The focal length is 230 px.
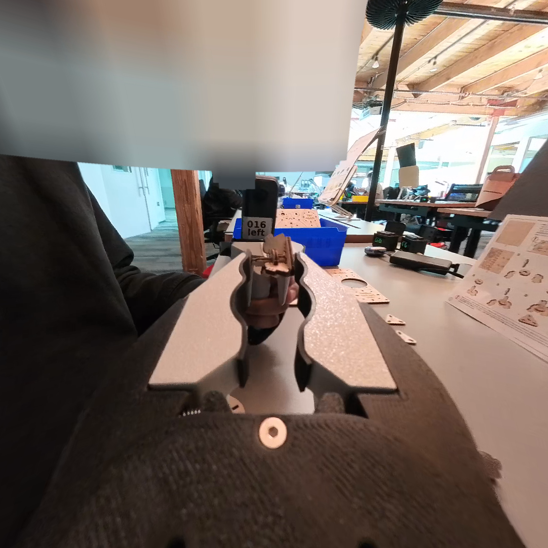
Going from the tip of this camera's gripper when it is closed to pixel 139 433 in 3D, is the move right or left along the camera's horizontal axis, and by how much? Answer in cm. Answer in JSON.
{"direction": "left", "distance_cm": 3.1}

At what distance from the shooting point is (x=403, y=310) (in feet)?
1.278

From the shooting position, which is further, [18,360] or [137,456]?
[18,360]

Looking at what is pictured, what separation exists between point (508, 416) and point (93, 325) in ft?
1.285

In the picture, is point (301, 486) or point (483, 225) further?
point (483, 225)

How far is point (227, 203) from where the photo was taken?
7.468 ft

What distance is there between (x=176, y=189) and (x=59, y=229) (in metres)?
1.831

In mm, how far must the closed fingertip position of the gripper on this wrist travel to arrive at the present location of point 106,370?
193

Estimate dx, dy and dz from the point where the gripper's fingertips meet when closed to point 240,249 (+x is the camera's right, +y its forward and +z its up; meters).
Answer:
(-0.027, 0.035, 0.006)

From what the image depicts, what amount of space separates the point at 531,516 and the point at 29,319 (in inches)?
14.35

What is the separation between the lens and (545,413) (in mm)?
209

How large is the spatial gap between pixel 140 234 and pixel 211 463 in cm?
533.9

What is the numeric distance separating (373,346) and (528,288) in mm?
398

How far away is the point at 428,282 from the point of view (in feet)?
1.665

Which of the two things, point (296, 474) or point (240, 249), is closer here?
point (296, 474)

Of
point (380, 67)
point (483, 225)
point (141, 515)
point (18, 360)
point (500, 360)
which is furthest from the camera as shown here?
point (380, 67)

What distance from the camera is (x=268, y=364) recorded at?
0.264 meters

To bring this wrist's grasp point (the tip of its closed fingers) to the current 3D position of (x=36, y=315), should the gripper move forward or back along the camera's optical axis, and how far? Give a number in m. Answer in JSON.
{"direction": "forward", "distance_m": 0.027}

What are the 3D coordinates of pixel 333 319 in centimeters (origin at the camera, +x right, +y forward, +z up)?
(2.2, 8.4, -1.7)

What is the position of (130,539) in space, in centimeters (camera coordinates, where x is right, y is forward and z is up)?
(-2.3, 3.7, -4.3)

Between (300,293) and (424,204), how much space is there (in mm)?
2630

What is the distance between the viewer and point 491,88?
4.899 m

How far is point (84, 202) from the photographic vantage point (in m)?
0.243

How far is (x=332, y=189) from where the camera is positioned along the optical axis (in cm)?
135.8

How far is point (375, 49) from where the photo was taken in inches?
171.73

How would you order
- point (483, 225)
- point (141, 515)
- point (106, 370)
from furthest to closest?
1. point (483, 225)
2. point (106, 370)
3. point (141, 515)

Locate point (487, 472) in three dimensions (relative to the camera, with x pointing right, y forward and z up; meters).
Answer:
(0.148, 0.159, -0.137)
